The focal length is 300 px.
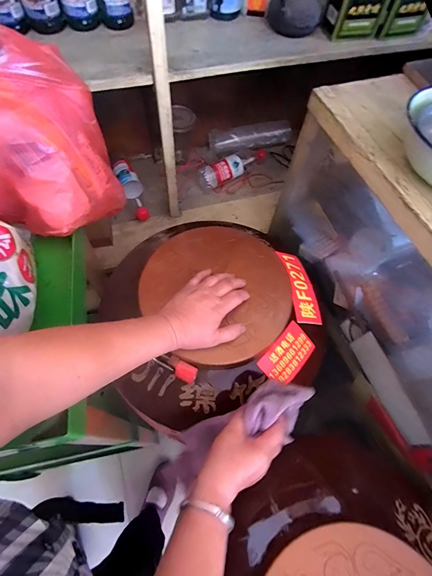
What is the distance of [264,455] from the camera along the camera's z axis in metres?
0.353

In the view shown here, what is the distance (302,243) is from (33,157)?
491 mm

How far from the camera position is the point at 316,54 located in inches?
22.36

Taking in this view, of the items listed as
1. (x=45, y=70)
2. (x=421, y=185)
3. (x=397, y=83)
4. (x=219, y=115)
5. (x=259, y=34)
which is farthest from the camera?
(x=219, y=115)

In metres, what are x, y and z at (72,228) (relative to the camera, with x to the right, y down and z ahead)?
(-0.221, -0.092, 0.455)

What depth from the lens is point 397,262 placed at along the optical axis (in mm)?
654

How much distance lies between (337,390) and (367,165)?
41.4 centimetres

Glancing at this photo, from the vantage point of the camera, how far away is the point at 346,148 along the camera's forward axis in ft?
1.340

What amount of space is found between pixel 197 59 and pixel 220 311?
0.462 m

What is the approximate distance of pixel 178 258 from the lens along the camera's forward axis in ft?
1.593

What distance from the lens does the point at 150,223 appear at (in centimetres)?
80.5

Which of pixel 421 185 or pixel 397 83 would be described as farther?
pixel 397 83

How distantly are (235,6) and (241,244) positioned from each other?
1.594 feet

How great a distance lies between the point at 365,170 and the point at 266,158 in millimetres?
583

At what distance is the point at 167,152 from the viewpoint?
635mm

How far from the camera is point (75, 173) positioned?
16.99 inches

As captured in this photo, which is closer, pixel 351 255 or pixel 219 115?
pixel 351 255

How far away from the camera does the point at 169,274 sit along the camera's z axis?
47.2 centimetres

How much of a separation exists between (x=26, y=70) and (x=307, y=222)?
51.7cm

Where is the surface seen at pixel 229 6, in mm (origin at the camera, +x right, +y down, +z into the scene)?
(26, -549, 578)

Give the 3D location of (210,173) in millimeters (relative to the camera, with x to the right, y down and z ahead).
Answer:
(-14, -317, 822)

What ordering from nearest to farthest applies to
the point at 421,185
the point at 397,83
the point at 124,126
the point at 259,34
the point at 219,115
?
the point at 421,185 < the point at 397,83 < the point at 259,34 < the point at 124,126 < the point at 219,115
